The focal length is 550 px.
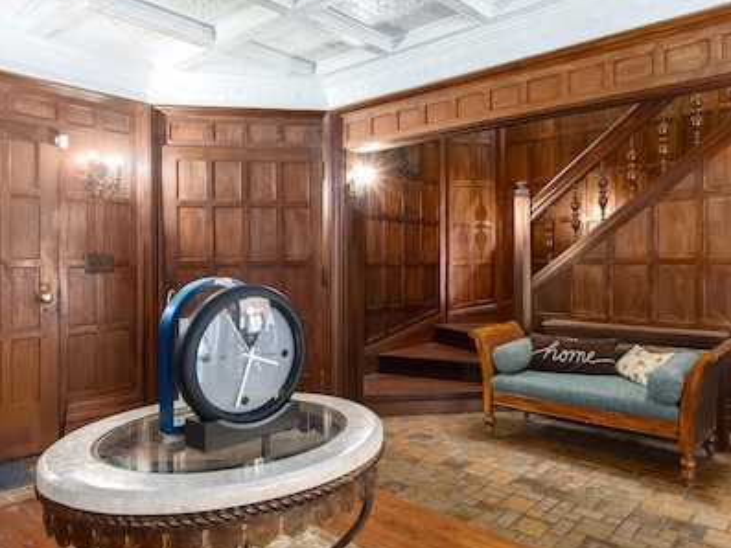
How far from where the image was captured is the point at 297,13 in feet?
11.1

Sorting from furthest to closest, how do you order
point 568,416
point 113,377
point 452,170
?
point 452,170 > point 113,377 > point 568,416

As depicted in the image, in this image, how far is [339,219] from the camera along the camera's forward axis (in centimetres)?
472

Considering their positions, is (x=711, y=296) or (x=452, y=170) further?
(x=452, y=170)

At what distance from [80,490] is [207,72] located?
3.93m

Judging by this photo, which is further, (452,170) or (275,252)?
(452,170)

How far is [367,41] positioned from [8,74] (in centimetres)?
247

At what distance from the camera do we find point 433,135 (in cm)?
407

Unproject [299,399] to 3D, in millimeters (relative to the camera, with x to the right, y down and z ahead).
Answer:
(-247, 494, 2186)

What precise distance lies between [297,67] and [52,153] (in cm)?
190

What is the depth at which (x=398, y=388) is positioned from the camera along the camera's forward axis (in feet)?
17.0

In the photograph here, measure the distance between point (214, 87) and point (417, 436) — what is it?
3.29 metres

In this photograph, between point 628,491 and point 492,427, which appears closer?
point 628,491

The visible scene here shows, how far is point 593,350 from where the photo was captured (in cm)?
401

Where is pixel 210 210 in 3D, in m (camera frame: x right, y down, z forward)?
(-1.25, -0.53, 4.76)

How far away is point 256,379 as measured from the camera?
5.84ft

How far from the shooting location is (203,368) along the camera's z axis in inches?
65.8

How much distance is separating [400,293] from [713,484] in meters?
3.74

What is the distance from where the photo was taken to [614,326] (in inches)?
173

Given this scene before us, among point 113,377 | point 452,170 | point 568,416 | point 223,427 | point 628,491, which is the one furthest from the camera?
point 452,170

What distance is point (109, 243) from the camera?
4.57 metres

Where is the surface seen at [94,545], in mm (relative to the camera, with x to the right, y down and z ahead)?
(-654, 670, 1446)

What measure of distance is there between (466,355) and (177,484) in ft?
14.6
